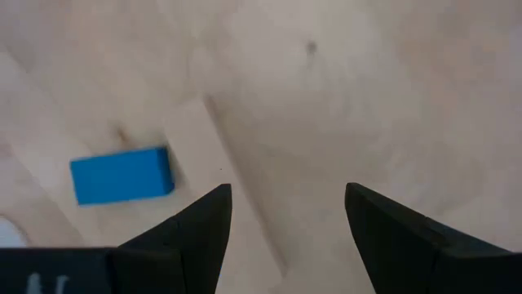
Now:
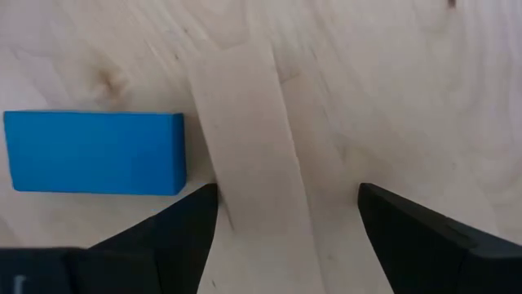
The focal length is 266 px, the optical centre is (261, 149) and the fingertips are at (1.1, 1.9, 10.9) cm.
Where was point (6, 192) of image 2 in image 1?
[75, 209]
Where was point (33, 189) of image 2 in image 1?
[89, 202]
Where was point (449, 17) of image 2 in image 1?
[314, 58]
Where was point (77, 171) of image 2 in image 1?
[110, 188]
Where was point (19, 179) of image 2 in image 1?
[81, 199]
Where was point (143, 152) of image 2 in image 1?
[144, 170]
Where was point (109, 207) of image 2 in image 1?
[132, 209]
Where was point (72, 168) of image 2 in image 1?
[108, 187]
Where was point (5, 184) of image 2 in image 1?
[74, 204]
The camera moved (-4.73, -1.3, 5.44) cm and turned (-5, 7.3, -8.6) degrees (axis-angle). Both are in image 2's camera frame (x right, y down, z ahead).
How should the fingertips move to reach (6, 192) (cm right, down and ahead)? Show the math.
Same point in image 1: (75, 209)
Lens distortion: small
Corrected for the turn = (75, 209) rotated by (5, -7.3, 8.6) degrees = (16, 157)
Disparity in y = 157 − 192 = -35 px
Pixels from centre = 157 − 149 = 8 px
Depth = (focal length × move down − pixels from centre × move ahead) / disparity = (266 × (-1.3) − 8 × 5.44) / (-35) = (-345.8 − 43.52) / (-35) = -389.32 / (-35) = 11.1 cm
Right of the camera ≈ -10.8 cm
Down from the camera ≈ 1.8 cm
From the fingertips = (right, down, depth) − fingertips = (-10.8, 1.8, 11.1) − (1.1, 1.9, 10.9) = (-11.9, -0.1, 0.2) cm
Would the fingertips close on that exact spot? no
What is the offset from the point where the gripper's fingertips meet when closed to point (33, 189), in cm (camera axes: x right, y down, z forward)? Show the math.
Same point in image 1: (89, 202)
Lens distortion: small
Corrected for the turn = (89, 202) rotated by (5, -7.3, 8.6) degrees = (33, 151)
Disparity in y = 151 − 189 = -38 px
Pixels from centre = 151 − 149 = 2 px
Depth = (focal length × move down − pixels from centre × move ahead) / disparity = (266 × (-1.3) − 2 × 5.44) / (-38) = (-345.8 − 10.88) / (-38) = -356.68 / (-38) = 9.4 cm
Right of the camera ≈ -8.2 cm
Down from the camera ≈ 1.5 cm
From the fingertips = (right, down, depth) − fingertips = (-8.2, 1.5, 9.4) − (1.1, 1.9, 10.9) = (-9.3, -0.4, -1.5) cm
Would the fingertips close on that exact spot? no
